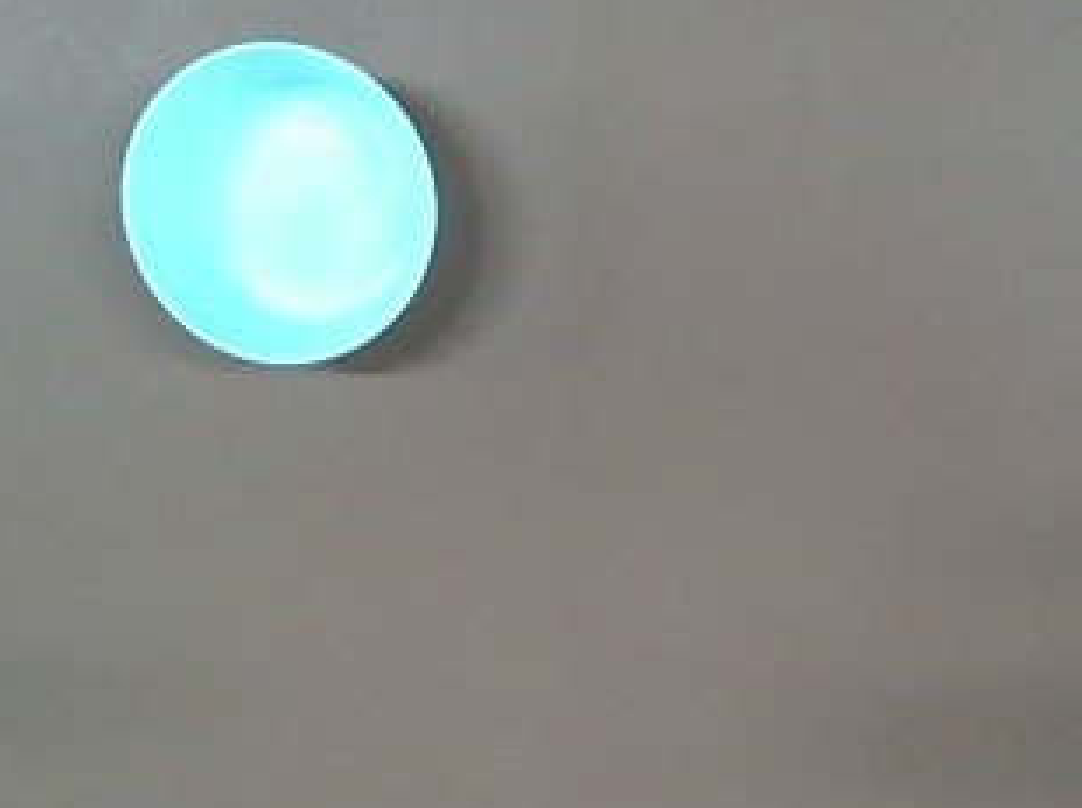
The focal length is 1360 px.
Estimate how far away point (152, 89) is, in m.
0.54
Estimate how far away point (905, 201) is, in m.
0.55
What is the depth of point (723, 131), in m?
0.54
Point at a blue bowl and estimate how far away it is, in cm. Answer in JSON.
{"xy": [278, 169], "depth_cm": 54.7}
